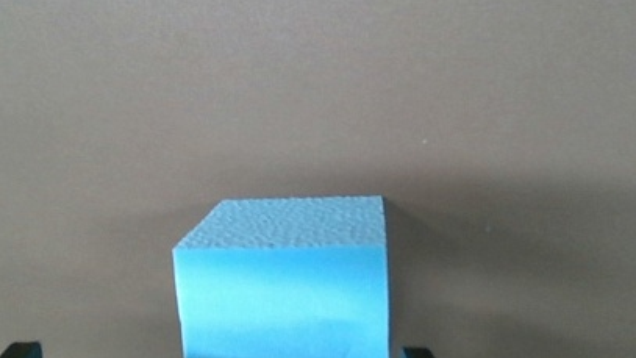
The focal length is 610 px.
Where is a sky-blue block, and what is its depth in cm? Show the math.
Pixel: (282, 279)
Endpoints: (182, 331), (388, 324)
Apparent span = √((388 - 182)² + (331 - 324)²) = 206 px
Actual span ≈ 5.4 cm
Distance = focal length · actual span / apparent span = 610 · 5.4 / 206 = 16.0 cm
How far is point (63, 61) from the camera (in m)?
0.228
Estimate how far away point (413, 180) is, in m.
0.213
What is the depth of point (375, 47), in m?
0.210
